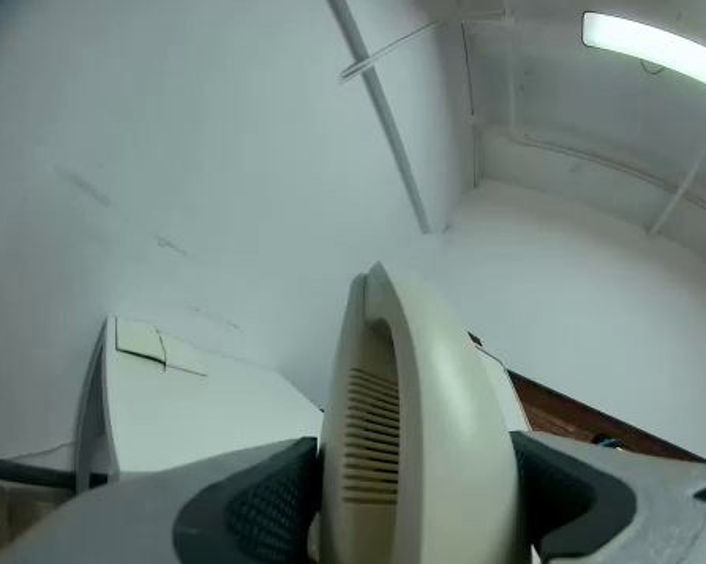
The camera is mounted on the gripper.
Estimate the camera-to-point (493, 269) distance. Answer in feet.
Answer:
5.5ft
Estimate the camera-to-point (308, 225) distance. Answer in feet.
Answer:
3.8ft
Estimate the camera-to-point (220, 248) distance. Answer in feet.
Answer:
3.0ft
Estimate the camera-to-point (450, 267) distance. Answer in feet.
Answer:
6.0ft
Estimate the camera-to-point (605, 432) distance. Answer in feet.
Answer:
2.7ft
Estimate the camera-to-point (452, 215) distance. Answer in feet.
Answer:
6.8ft
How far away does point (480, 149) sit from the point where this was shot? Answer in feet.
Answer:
6.5ft
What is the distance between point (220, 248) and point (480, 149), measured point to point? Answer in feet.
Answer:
7.5ft
